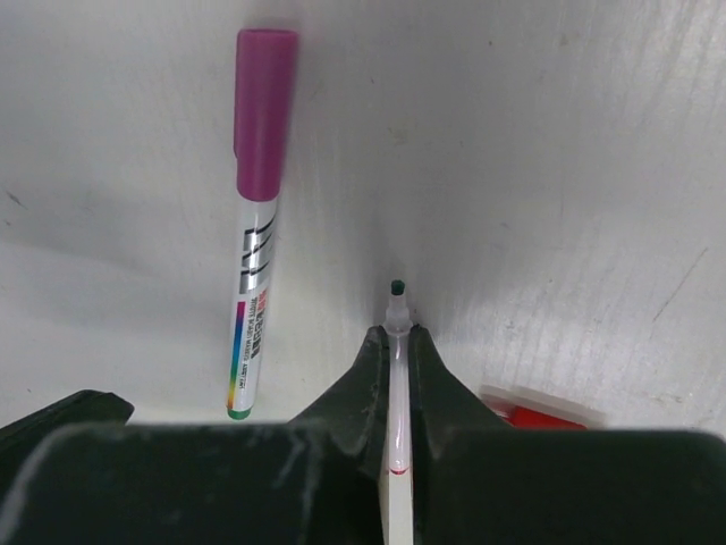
(1) Does the spot at pixel x=517, y=434 appear closer to the camera than the spot at pixel x=480, y=325 in this picture?
1: No 2: Yes
Solution: 2
(2) Say which is nearer to the lens: the spot at pixel x=478, y=117 or the spot at pixel x=499, y=286.
1: the spot at pixel x=499, y=286 2: the spot at pixel x=478, y=117
Solution: 2
(3) Based on this photo, what's the distance between the spot at pixel x=480, y=325 and the spot at pixel x=517, y=434?
1: 108 mm 2: 61 mm
Solution: 1
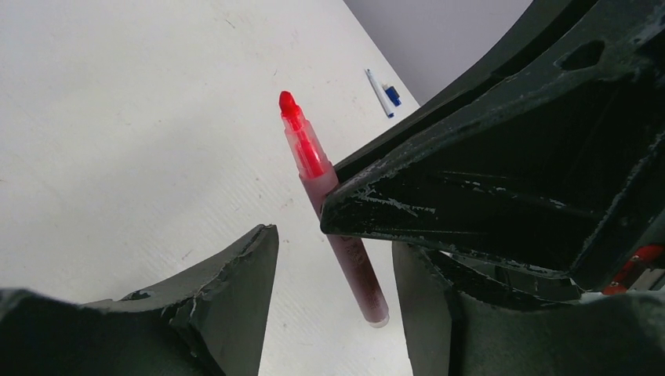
(4) Does the spot at pixel x=264, y=348 appear closer to the camera than the spot at pixel x=266, y=211 in this picture?
1: Yes 2: No
Solution: 1
(5) Say which is nearer to the lens: the spot at pixel x=148, y=70 or the spot at pixel x=21, y=56.
1: the spot at pixel x=148, y=70 2: the spot at pixel x=21, y=56
Solution: 2
(6) Based on this photo, what's the distance between the spot at pixel x=148, y=70 and the spot at pixel x=420, y=204?
1: 595 mm 2: 56 mm 3: 124 mm 4: 271 mm
Solution: 4
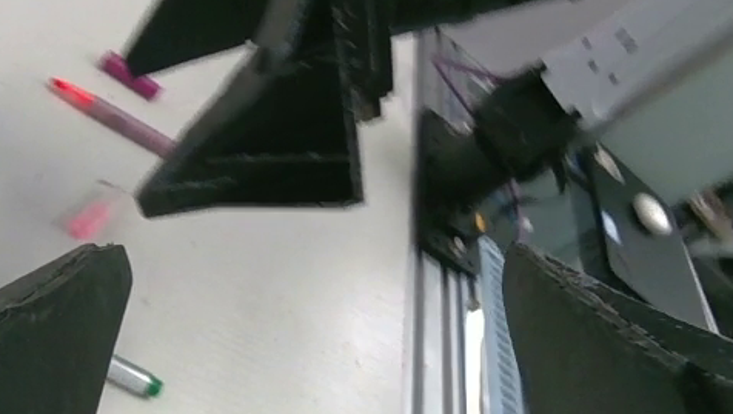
(7) Does the spot at pixel x=56, y=407 appear closer to the camera than the spot at pixel x=265, y=274 in this picture?
1: Yes 2: No
Solution: 1
(8) Say which is nearer to the lens: the spot at pixel x=327, y=56 or the spot at pixel x=625, y=79.
1: the spot at pixel x=327, y=56 2: the spot at pixel x=625, y=79
Solution: 1
(9) Based on this photo, what's the distance between the spot at pixel x=625, y=79 and the spot at pixel x=374, y=391?
1: 76 mm 2: 150 mm 3: 585 mm 4: 296 mm
Solution: 4
